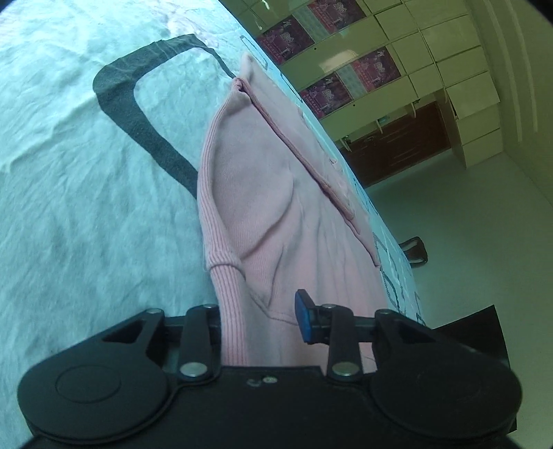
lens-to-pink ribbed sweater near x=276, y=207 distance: 22.3 cm
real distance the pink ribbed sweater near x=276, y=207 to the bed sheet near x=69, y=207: 16.9 cm
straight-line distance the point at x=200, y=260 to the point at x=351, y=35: 257.8 cm
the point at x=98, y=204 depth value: 8.7 cm
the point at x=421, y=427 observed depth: 3.6 cm
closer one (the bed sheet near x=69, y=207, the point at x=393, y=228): the bed sheet near x=69, y=207
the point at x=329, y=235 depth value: 32.2 cm
